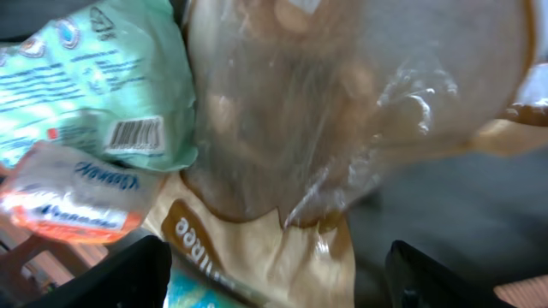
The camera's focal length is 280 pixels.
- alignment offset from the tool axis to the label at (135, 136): left: 6 centimeters, up: 2 centimeters
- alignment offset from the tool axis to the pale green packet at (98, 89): left: 8 centimeters, up: 4 centimeters
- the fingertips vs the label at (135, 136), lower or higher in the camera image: lower
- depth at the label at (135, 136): 13 centimeters
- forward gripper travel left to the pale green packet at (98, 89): 5 centimeters
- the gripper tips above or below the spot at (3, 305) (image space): above
